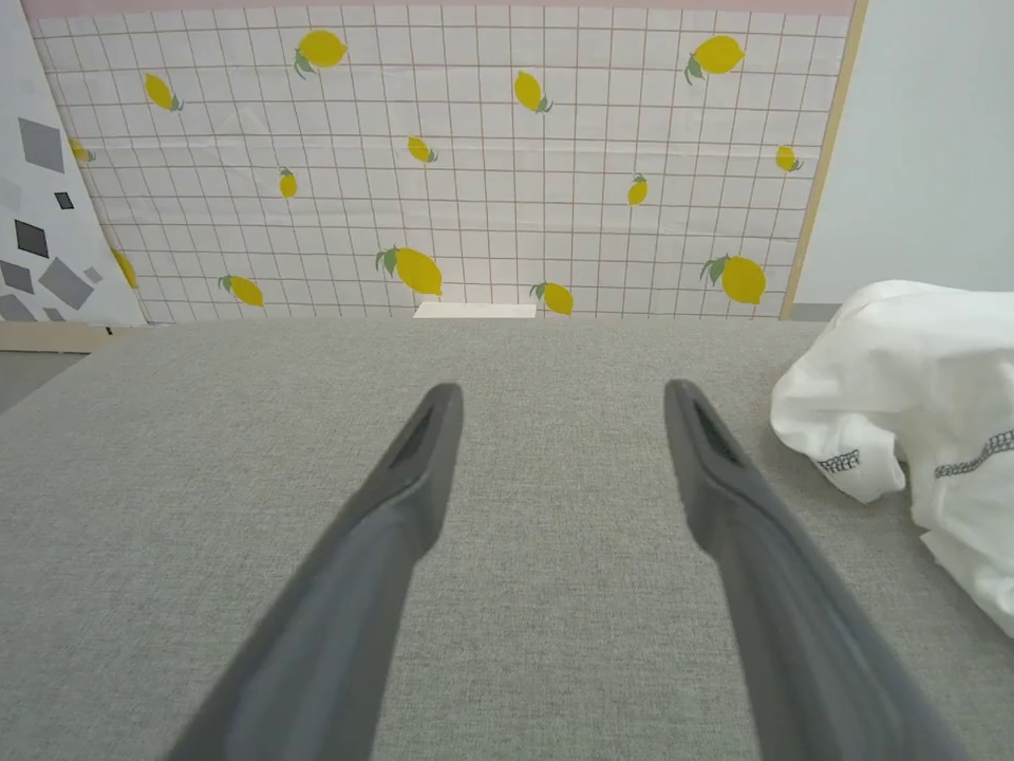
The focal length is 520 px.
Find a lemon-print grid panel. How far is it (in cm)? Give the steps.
Position in the image: (463, 159)
Edge pixels: (84, 165), (823, 158)
Size in the image = sqrt((823 - 84)^2 + (165 - 158)^2) = 739 px
True size: about 125.0 cm
Depth = focal length * true size / size in the image = 520 * 125.0 / 739 = 88.0 cm
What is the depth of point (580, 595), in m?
0.214
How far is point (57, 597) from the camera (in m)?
0.213
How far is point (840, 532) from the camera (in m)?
0.237
